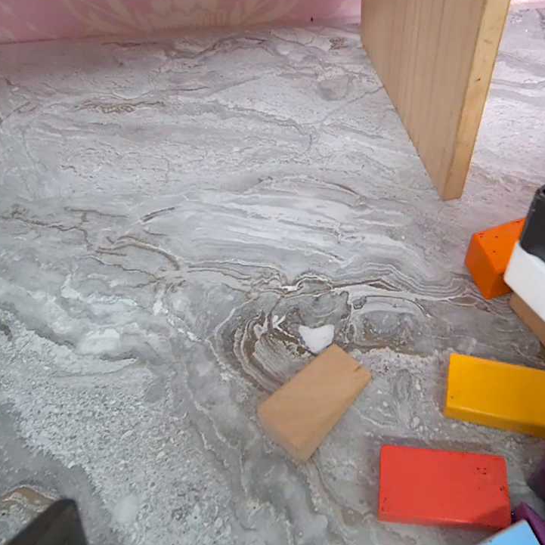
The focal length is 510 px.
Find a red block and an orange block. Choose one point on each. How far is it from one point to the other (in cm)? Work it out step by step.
Red block: at (439, 487), depth ≈ 23.9 cm
Orange block: at (489, 251), depth ≈ 30.0 cm
Difference in the image plane ≈ 11.0 cm
Depth difference = 30.0 − 23.9 = 6.1 cm
Distance = √(difference in the image plane² + depth difference²) = √(11.0² + 6.1²) = 12.6 cm
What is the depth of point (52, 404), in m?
0.28
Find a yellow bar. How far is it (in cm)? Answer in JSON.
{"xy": [504, 396], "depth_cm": 26.3}
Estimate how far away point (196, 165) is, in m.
0.39
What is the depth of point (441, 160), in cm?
34.9
